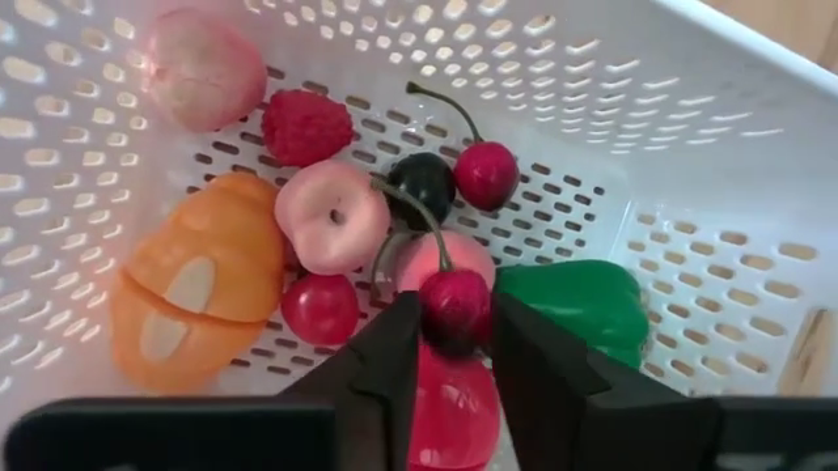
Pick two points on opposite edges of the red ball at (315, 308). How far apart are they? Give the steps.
Real size ≈ 2.4 cm
Endpoints: (280, 306), (358, 312)
Apparent size = sqrt((358 - 280)^2 + (312 - 306)^2) = 78 px
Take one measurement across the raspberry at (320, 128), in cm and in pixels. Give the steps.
Real size ≈ 2.7 cm
Endpoints: (262, 128), (352, 128)
Apparent size = 352 - 262 = 90 px
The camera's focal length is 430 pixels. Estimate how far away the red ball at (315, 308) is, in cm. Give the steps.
Distance from the camera = focal length * real size / apparent size = 430 * 2.4 / 78 = 13.2 cm
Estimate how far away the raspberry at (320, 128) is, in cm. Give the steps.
Distance from the camera = focal length * real size / apparent size = 430 * 2.7 / 90 = 12.9 cm
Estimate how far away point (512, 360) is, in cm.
8.5
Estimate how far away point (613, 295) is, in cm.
13.5
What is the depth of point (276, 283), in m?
0.127
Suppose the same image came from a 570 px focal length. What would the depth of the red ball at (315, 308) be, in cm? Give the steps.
Distance from the camera = focal length * real size / apparent size = 570 * 2.4 / 78 = 17.5 cm
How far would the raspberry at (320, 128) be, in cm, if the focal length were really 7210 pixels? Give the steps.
Distance from the camera = focal length * real size / apparent size = 7210 * 2.7 / 90 = 216.3 cm
